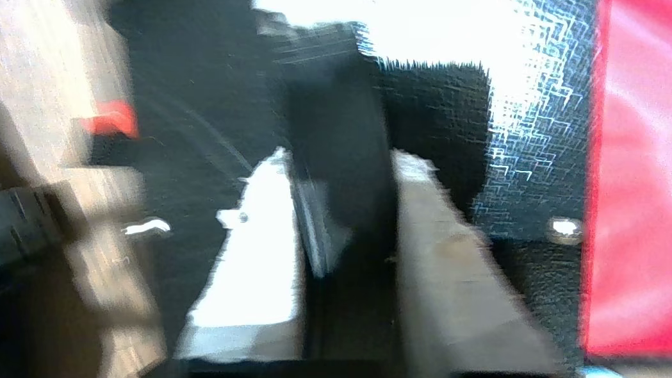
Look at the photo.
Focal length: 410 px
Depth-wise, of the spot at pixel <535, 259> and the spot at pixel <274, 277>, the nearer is the spot at pixel <274, 277>.
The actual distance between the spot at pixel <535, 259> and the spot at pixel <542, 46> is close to 8.7 cm.
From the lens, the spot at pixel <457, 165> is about 17.6 cm away.
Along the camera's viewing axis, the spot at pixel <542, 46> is 16.2 cm out.
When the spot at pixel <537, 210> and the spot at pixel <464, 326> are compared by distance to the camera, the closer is the spot at pixel <464, 326>.
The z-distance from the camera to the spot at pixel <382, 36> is 17.0 cm.
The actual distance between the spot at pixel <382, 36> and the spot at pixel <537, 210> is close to 9.5 cm.
